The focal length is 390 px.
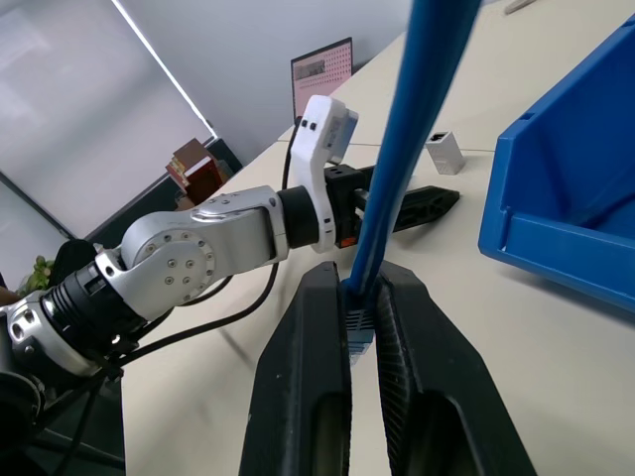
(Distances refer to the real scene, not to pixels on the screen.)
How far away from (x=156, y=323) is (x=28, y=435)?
0.101 meters

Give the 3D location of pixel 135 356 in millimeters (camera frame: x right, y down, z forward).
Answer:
(-127, 84, 277)

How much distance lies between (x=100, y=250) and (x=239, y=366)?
135 mm

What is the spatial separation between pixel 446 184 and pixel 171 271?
23.1cm

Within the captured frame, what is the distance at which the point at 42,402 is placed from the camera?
9.76 inches

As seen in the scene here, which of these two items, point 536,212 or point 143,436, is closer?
point 536,212

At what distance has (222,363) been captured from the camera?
0.324 meters

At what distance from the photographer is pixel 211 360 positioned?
334 millimetres

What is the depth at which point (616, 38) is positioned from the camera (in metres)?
0.206

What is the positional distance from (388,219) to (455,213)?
25.2 centimetres

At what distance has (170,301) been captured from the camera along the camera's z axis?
10.34 inches

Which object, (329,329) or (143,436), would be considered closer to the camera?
(329,329)

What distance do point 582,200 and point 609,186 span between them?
0.022 m

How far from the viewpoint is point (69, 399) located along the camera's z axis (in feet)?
0.851

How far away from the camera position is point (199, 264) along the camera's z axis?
0.263 meters

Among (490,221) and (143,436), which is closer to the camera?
(490,221)

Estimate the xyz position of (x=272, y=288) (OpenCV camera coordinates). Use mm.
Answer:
(-37, 45, 364)

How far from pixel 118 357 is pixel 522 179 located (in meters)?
0.283

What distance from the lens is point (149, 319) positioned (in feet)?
0.859

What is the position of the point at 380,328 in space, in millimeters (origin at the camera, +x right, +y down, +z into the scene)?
(14, 18, 78)

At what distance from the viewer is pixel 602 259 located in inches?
6.23

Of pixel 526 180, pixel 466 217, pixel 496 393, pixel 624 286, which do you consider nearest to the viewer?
pixel 496 393

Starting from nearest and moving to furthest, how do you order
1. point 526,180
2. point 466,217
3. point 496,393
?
1. point 496,393
2. point 526,180
3. point 466,217
